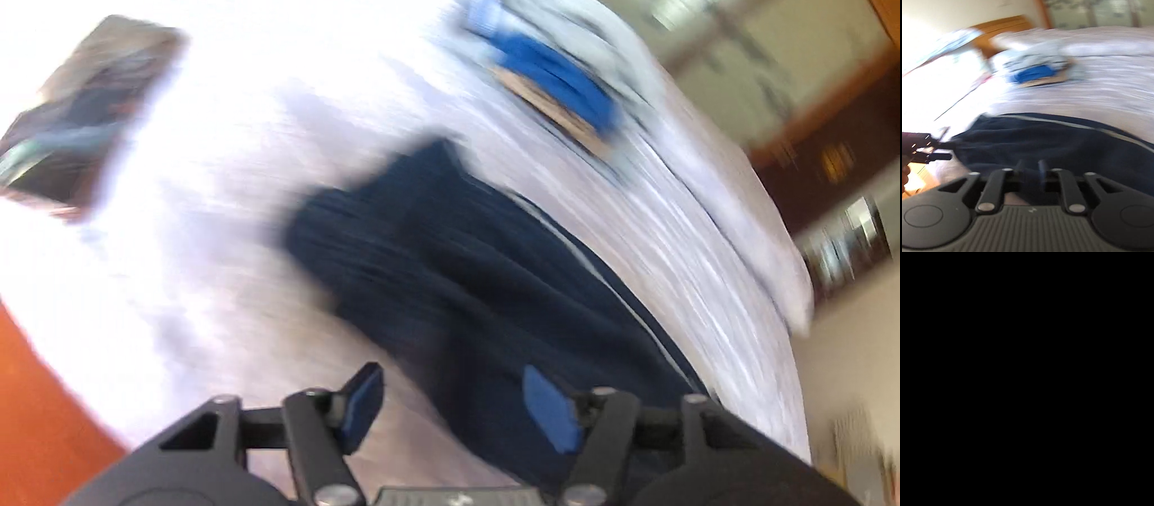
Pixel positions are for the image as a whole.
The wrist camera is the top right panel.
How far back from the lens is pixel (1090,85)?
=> ~49.0 cm
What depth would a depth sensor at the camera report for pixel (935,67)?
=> ~71.0 cm
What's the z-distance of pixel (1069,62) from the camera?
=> ~49.0 cm
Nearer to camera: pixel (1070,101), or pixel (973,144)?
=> Pixel (973,144)
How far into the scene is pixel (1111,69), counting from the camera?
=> ~55.9 cm
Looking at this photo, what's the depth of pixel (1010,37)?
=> ~121.3 cm
